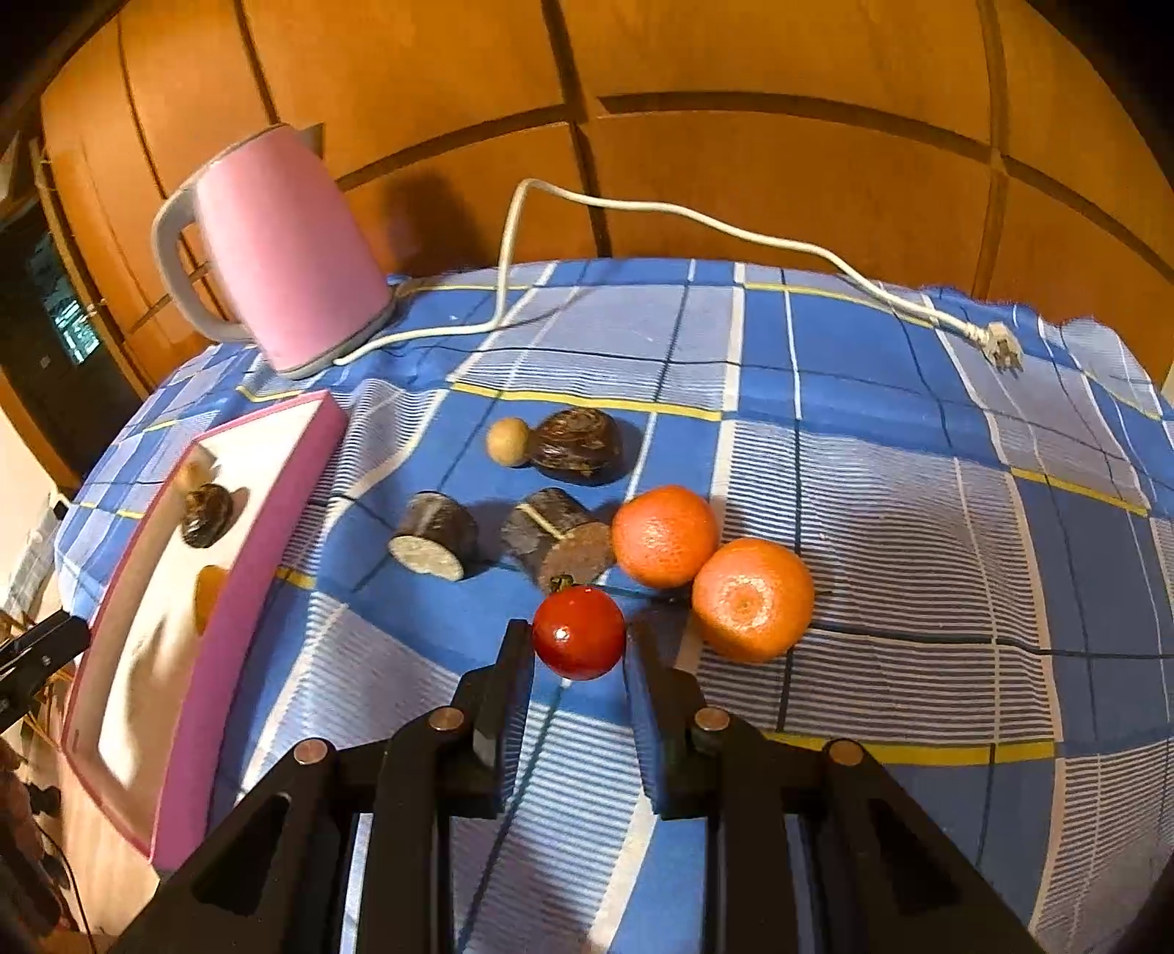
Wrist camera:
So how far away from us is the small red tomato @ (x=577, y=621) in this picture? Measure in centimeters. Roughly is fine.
11
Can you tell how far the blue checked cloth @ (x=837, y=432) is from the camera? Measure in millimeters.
205
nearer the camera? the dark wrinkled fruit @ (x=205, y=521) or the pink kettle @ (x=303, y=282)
dark wrinkled fruit
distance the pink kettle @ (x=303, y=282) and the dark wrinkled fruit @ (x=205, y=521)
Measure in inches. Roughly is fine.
8
